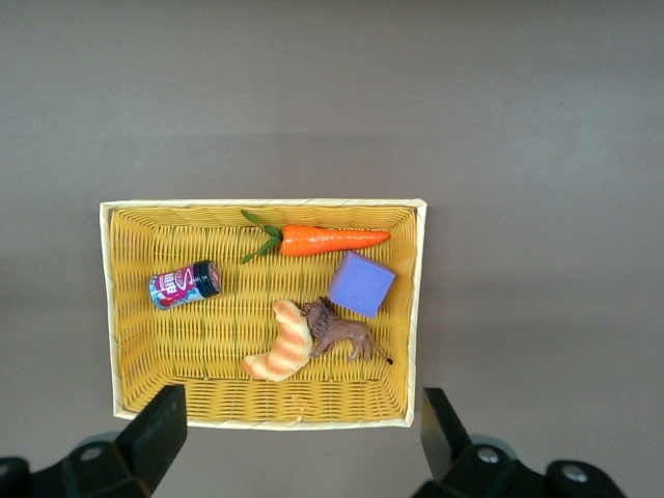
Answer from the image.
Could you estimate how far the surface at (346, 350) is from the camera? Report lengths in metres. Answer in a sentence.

Seen from the camera, the surface at (346, 350) lies at a depth of 0.558 m.

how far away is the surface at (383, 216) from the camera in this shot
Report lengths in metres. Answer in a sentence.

In this image, the depth of the surface at (383, 216) is roughly 0.503 m.

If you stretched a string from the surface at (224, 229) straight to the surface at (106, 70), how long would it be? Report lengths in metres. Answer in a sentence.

The actual distance between the surface at (224, 229) and the surface at (106, 70) is close to 0.257 m.

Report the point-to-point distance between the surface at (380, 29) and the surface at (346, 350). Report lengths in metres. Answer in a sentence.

Going straight from the surface at (380, 29) to the surface at (346, 350) covers 0.428 m.

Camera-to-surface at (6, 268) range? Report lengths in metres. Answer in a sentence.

Relative to the camera, the surface at (6, 268) sits at a depth of 0.552 m.

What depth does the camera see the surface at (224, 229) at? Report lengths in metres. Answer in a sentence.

Along the camera's viewing axis, the surface at (224, 229) is 0.540 m out.

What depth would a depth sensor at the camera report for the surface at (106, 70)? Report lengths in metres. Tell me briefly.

The surface at (106, 70) is at a depth of 0.519 m.

